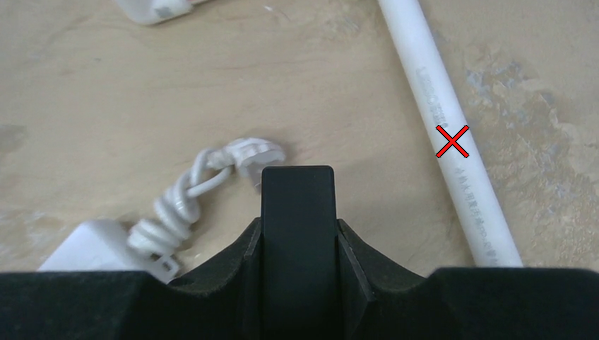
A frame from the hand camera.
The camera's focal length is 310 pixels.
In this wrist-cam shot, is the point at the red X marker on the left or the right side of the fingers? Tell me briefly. Right, I think.
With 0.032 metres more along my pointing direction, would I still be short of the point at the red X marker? yes
